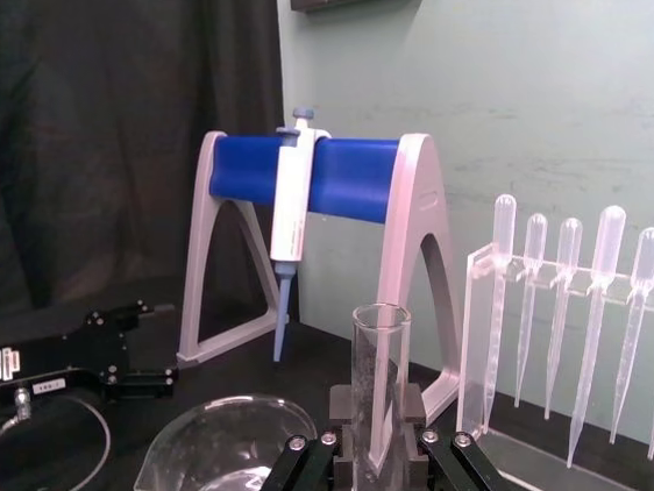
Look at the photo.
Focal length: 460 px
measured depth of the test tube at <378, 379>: 5 inches.
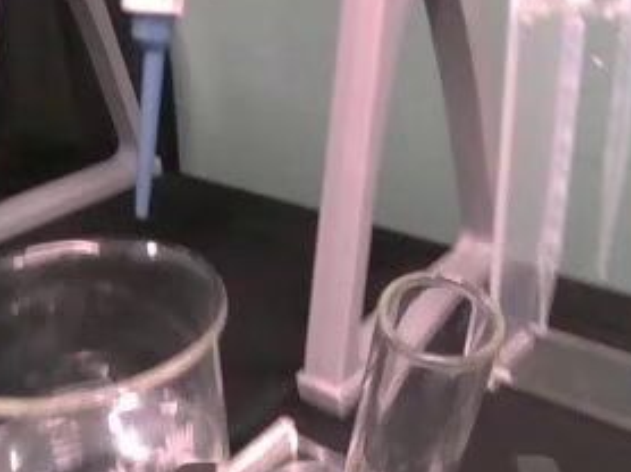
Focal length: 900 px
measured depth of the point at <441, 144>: 34 inches.
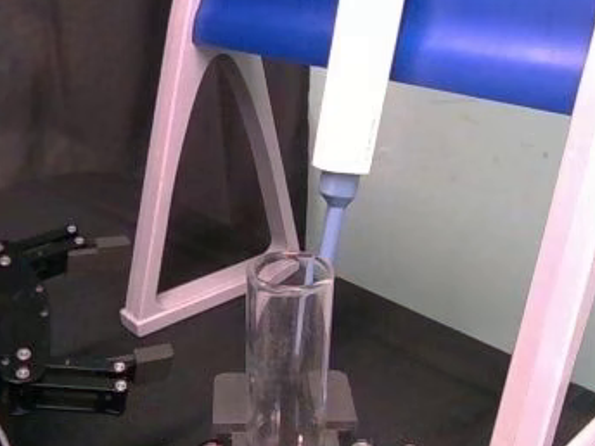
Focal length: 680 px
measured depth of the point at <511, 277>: 32 inches.
